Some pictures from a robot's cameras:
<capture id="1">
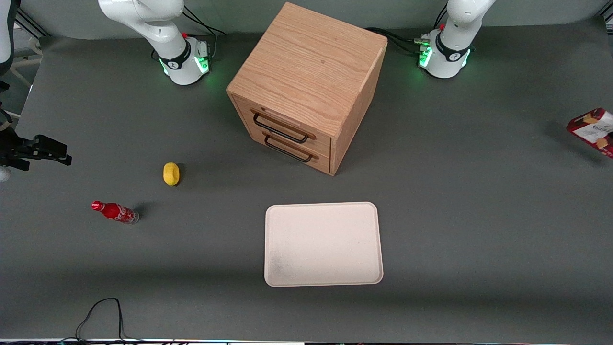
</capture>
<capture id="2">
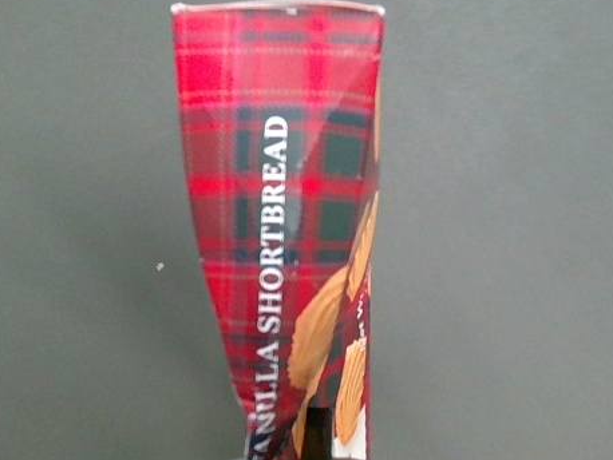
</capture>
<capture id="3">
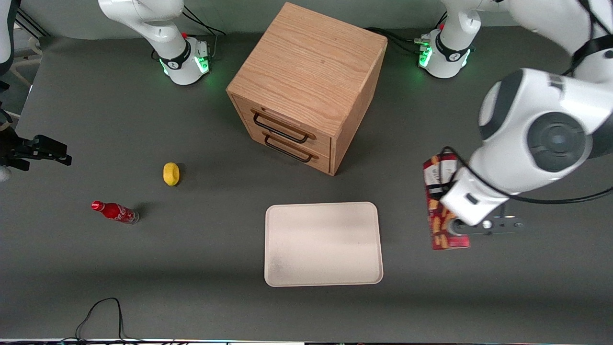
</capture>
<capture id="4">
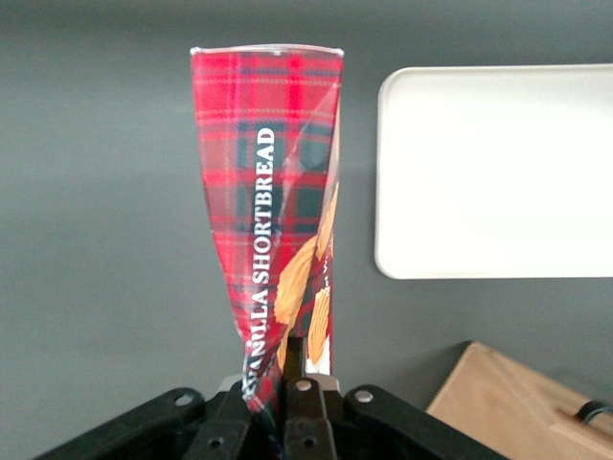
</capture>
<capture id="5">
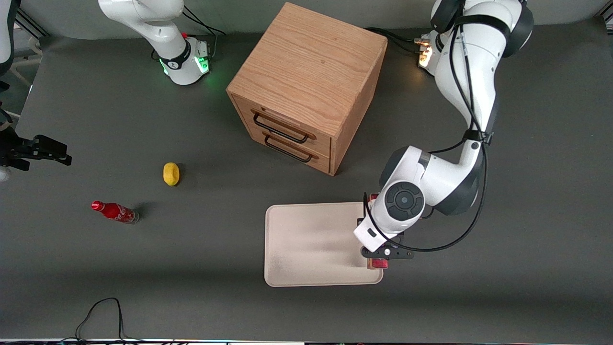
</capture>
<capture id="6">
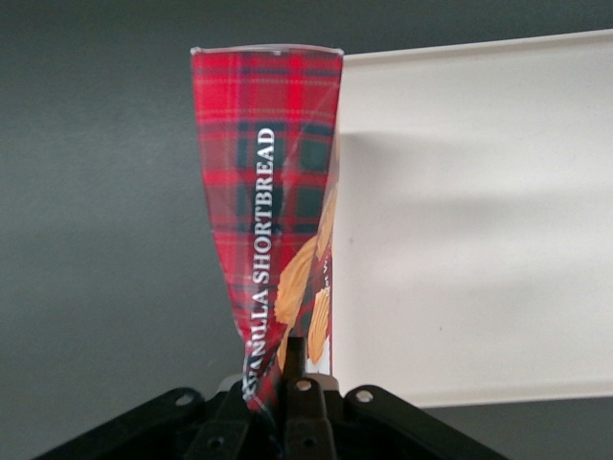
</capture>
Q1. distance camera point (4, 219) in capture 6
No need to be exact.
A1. 29 cm or so.

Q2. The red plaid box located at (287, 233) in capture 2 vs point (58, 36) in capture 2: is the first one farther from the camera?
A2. no

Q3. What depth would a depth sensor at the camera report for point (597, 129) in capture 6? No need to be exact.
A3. That's 26 cm.

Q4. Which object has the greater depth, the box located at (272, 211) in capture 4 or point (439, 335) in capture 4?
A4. The farther one is point (439, 335) in capture 4.

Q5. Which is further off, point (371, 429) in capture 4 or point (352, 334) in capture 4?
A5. I'd go with point (352, 334) in capture 4.

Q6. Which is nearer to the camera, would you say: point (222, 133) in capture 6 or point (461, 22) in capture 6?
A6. Point (222, 133) in capture 6, by the look of it.

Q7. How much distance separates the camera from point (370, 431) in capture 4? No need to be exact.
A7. I'd estimate 10 cm.

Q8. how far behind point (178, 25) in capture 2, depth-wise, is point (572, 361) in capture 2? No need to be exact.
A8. Point (572, 361) in capture 2 is farther by 21 cm.

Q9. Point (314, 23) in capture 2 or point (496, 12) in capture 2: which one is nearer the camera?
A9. That would be point (314, 23) in capture 2.

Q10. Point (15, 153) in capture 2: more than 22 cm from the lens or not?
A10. yes

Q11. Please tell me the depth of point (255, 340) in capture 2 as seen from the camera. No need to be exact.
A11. Point (255, 340) in capture 2 sits about 10 cm away.

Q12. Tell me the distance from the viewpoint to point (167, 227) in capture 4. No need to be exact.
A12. The depth is 50 cm.

